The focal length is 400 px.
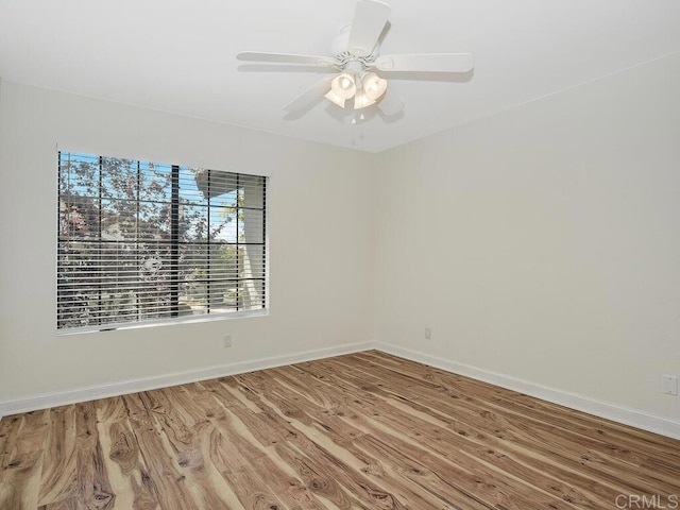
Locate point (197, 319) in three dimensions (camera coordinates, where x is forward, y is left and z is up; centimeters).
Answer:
(396, 142, -64)

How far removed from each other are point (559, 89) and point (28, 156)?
4293mm

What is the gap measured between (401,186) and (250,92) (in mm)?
2178

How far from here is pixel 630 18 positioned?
229cm

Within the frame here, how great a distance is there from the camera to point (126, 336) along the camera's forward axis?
3.53m

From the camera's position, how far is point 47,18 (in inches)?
90.5

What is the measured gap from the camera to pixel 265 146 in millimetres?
4340

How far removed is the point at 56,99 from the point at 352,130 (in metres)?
2.65

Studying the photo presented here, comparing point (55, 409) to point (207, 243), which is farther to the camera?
point (207, 243)

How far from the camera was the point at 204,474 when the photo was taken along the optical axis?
7.36 feet

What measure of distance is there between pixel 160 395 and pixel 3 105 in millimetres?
2617

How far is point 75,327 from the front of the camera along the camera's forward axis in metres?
3.37

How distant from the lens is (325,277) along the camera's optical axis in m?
4.78

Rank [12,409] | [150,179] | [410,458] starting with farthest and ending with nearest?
[150,179]
[12,409]
[410,458]

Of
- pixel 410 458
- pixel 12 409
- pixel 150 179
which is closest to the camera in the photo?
pixel 410 458

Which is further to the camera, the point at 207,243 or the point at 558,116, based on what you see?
the point at 207,243

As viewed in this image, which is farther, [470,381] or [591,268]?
[470,381]

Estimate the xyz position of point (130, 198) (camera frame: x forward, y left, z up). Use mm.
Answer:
(3598, 1895, 513)

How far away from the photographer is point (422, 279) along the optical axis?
14.9 feet

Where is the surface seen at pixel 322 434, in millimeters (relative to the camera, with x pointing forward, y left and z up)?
(2746, 121, -1234)

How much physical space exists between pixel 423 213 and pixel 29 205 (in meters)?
3.67

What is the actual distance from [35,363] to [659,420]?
4.63m

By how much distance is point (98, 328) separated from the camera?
3441 mm
